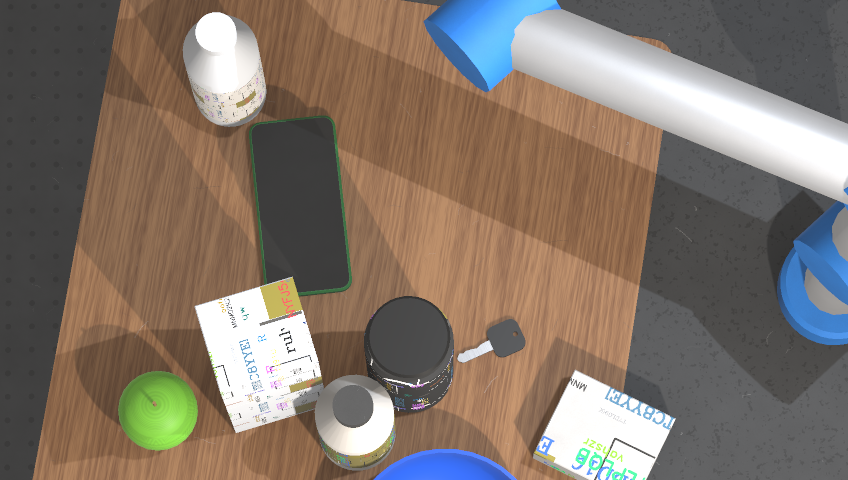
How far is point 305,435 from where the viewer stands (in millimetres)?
2730

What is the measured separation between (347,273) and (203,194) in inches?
5.14

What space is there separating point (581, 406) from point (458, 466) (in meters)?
0.104

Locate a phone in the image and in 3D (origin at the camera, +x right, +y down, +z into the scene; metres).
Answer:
[300, 204], at (-0.096, -0.028, 2.759)

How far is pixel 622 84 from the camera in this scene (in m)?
2.371

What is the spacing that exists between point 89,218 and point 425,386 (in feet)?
1.067

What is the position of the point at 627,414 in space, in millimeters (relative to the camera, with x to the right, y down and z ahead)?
(155, 133, 2701)

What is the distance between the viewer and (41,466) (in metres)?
2.727

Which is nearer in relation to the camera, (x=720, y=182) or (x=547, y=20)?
(x=547, y=20)

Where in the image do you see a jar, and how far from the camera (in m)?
(410, 352), 2.587 m

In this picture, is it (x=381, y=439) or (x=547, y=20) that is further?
(x=381, y=439)

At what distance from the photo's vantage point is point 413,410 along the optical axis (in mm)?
2717

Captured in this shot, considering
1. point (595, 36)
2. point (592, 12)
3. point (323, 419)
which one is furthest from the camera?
point (592, 12)

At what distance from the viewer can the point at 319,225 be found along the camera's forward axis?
9.040 feet

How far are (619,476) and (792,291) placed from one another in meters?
0.195

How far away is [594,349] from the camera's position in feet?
8.998

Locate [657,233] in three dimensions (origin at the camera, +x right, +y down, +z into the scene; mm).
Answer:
(182, -5, 2762)

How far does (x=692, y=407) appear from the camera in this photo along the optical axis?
8.969 ft

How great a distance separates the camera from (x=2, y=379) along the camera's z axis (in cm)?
346.8
